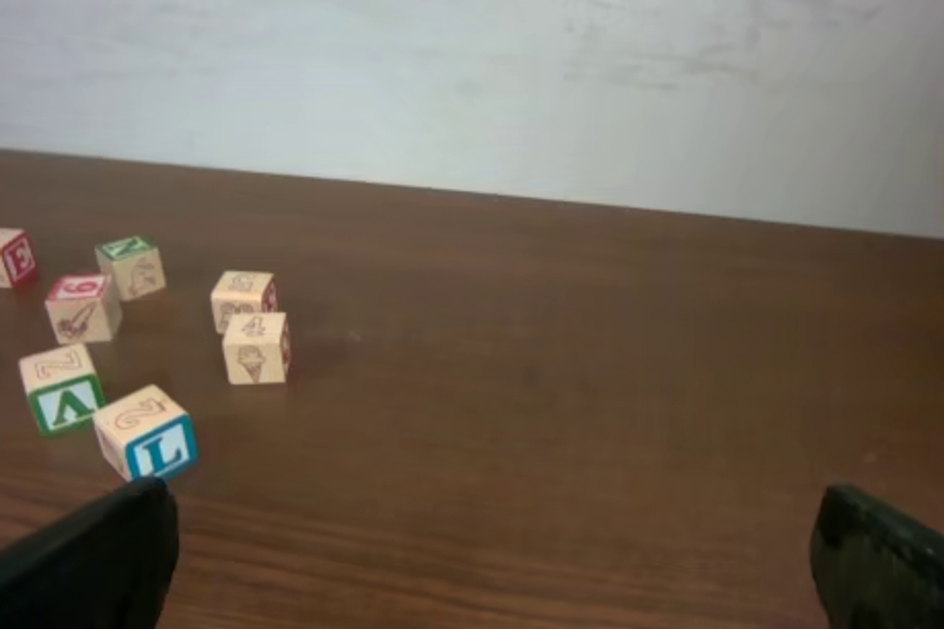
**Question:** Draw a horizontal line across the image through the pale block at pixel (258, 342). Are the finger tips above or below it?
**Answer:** below

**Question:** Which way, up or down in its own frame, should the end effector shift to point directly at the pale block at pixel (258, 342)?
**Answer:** down

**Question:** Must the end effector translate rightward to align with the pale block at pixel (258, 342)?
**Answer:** no

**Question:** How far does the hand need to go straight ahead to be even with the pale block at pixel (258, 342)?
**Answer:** roughly 241 millimetres

